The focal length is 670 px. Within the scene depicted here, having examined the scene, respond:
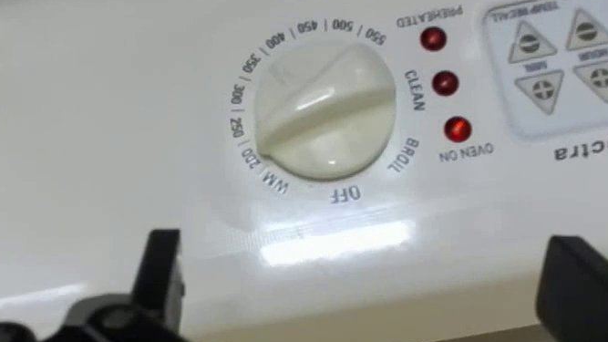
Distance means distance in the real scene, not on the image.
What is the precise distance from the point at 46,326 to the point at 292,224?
97mm

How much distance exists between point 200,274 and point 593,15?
17.3 centimetres

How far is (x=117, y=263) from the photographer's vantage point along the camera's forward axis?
0.24m

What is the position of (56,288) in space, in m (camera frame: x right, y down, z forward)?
(-0.091, 0.044, 0.239)

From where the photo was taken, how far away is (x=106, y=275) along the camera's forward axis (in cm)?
23.9

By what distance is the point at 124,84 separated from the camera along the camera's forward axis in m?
0.26

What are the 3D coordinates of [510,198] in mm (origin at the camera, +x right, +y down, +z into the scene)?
(71, 10, 244)

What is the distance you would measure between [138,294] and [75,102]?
0.508 ft

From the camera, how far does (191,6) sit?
26.7 centimetres

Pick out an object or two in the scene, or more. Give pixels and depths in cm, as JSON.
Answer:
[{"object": "stove knob", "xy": [326, 112], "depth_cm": 24.5}]

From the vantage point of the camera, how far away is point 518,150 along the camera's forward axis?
248mm

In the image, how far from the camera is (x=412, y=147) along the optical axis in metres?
0.25

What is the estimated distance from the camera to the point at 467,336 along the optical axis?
0.921 ft

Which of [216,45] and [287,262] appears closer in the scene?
[287,262]

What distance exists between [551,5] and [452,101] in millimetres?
53

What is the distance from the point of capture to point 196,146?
0.823ft
